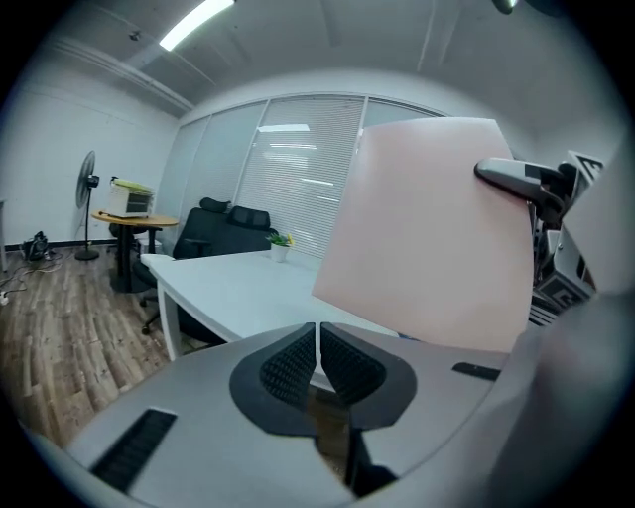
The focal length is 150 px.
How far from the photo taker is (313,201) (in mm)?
1176

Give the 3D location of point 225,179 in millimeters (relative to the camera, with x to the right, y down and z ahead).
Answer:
(-970, -779, 1355)

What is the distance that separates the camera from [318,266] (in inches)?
36.29

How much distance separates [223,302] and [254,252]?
0.594 m

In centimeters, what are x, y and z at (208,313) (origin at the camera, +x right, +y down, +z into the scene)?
(-23.2, 13.1, 26.7)

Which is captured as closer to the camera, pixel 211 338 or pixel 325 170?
pixel 211 338

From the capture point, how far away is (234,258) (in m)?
0.673

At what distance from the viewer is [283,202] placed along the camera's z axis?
4.039 ft

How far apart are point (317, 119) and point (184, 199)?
187.7cm

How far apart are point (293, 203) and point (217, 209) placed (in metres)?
0.730

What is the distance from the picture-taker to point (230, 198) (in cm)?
135.3

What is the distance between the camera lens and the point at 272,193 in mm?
1247

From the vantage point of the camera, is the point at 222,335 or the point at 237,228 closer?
the point at 222,335

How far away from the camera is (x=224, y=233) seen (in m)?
1.047

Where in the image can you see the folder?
(437, 238)

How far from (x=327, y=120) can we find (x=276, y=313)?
154.8 centimetres

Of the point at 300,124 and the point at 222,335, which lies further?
the point at 300,124

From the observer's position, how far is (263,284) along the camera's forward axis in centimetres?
48.6
